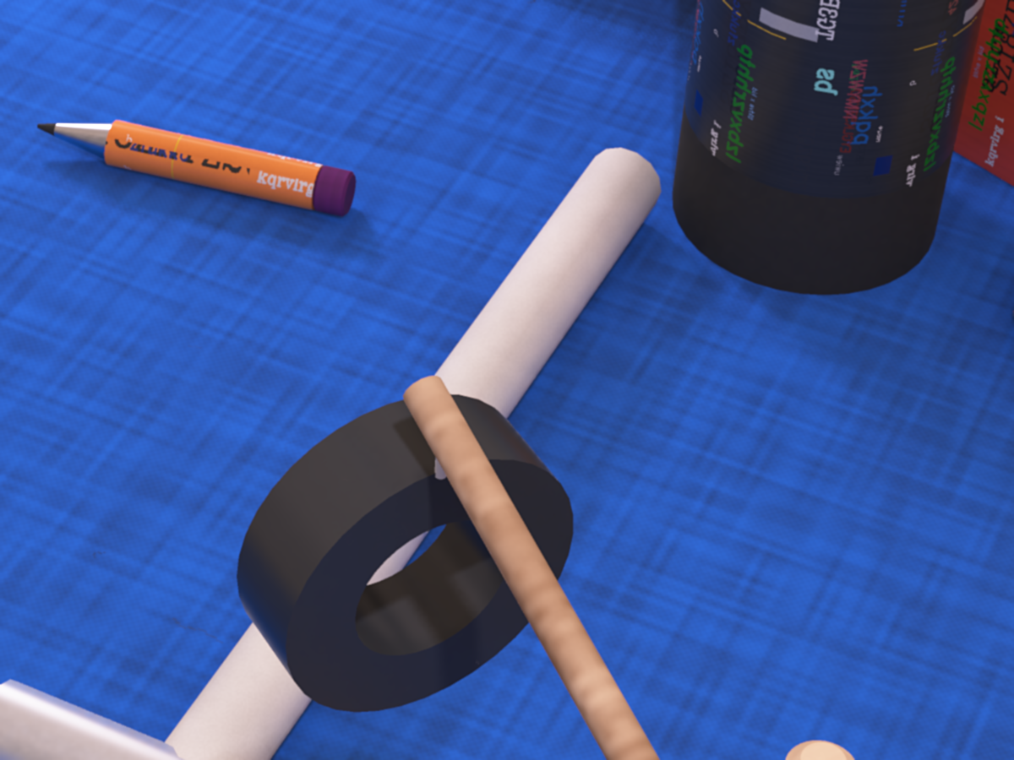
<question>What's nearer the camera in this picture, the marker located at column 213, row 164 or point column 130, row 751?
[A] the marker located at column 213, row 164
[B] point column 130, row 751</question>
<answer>[B] point column 130, row 751</answer>
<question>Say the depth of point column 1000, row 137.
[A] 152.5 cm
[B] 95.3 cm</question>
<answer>[B] 95.3 cm</answer>
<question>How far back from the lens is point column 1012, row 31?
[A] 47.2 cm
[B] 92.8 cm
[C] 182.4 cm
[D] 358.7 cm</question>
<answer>[B] 92.8 cm</answer>
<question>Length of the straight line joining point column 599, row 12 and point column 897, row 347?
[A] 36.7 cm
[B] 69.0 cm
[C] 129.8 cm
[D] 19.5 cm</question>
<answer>[D] 19.5 cm</answer>
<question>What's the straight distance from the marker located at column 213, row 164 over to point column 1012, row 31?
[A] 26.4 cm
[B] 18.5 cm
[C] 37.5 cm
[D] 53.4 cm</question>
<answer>[A] 26.4 cm</answer>
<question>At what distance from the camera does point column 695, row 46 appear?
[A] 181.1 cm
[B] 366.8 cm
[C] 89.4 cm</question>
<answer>[C] 89.4 cm</answer>
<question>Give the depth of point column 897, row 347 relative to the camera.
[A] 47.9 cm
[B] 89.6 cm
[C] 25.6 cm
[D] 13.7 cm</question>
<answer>[B] 89.6 cm</answer>
